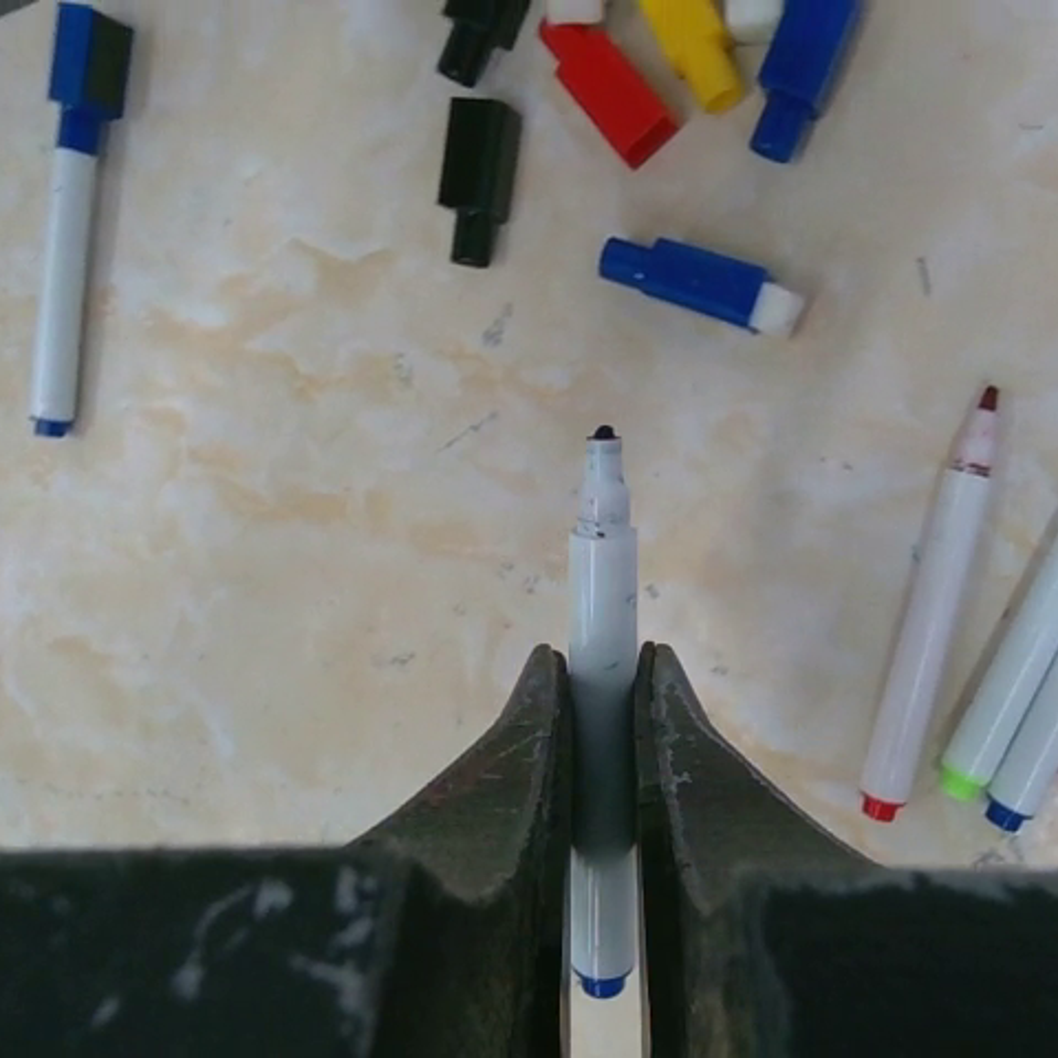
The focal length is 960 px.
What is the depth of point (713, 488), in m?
0.202
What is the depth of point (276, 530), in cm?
23.4
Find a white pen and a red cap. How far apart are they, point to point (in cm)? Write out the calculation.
White pen: pixel (946, 549), depth ≈ 18.7 cm
Red cap: pixel (596, 76), depth ≈ 18.9 cm
Difference in the image plane ≈ 11.7 cm
Depth difference = 18.9 − 18.7 = 0.2 cm
Total distance = √(difference in the image plane² + depth difference²) = √(11.7² + 0.2²) = 11.7 cm
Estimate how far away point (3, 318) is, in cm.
25.3
